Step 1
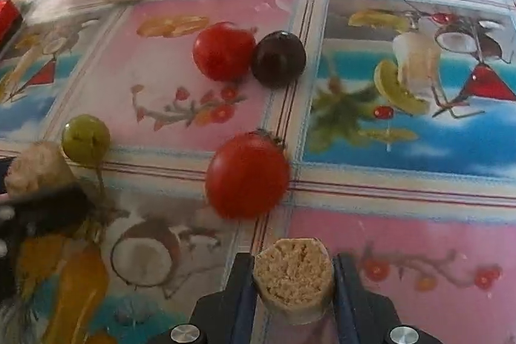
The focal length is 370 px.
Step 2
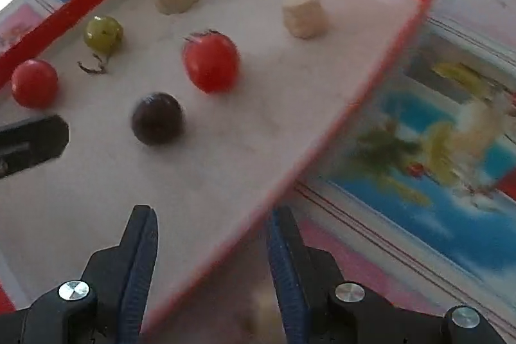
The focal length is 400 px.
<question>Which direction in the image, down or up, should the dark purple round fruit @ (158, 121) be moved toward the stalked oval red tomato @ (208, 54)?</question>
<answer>up</answer>
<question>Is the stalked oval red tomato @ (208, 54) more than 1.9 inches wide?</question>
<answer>Nope.</answer>
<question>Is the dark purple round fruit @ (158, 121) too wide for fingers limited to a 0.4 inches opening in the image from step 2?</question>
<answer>Yep.</answer>
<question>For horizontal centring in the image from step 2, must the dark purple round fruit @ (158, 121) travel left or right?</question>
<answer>right</answer>
